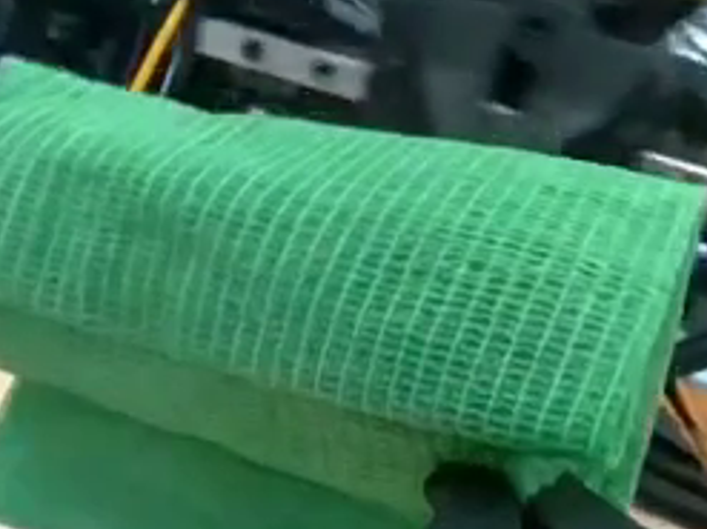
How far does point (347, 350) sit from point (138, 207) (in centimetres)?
3.5

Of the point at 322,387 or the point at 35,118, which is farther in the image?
the point at 35,118

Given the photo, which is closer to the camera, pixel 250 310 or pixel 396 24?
pixel 250 310

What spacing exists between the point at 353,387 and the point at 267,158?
35 mm

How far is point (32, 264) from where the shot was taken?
12.6 cm

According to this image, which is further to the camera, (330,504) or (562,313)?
(330,504)

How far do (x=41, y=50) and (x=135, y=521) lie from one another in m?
2.239

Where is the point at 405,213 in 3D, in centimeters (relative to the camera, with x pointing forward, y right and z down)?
(11.3, 0.6, -0.6)

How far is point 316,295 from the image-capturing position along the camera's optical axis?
11.1 centimetres

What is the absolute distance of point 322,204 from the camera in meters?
0.116

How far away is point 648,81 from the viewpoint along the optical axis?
220 millimetres

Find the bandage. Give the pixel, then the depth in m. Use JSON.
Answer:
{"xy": [273, 290], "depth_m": 0.113}

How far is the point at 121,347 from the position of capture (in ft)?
0.401

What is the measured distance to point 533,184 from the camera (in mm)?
115

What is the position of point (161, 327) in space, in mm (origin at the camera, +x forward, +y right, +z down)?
(119, -24, 8)

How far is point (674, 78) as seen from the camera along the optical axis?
8.75 inches

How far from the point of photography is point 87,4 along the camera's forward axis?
2.052 meters

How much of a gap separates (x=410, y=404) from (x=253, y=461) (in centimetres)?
3.2
